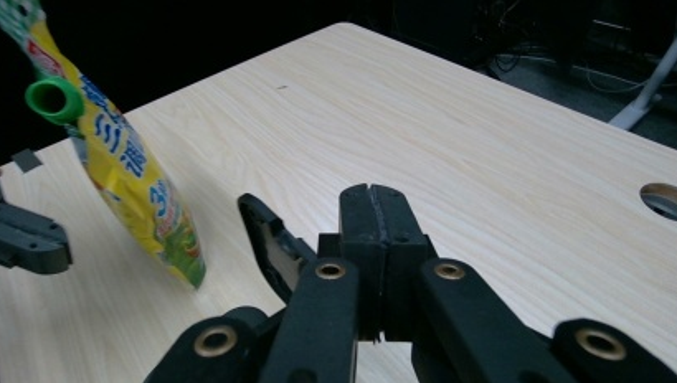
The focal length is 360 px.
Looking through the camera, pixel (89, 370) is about 26.1cm away.
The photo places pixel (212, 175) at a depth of 39.6cm.
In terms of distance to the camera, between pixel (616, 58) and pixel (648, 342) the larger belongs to pixel (616, 58).
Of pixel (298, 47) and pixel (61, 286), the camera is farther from pixel (298, 47).
